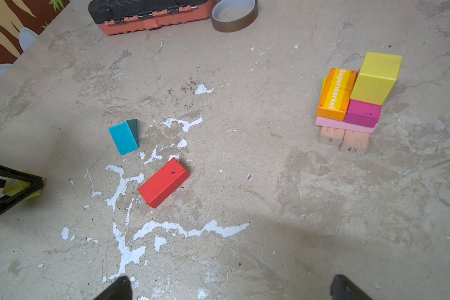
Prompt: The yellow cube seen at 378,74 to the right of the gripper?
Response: Yes.

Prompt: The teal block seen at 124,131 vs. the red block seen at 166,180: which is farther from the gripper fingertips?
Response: The teal block.

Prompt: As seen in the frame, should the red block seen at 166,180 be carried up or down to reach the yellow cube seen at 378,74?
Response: Up.

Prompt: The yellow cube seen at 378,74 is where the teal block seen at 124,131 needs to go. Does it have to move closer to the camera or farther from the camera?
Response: Closer.

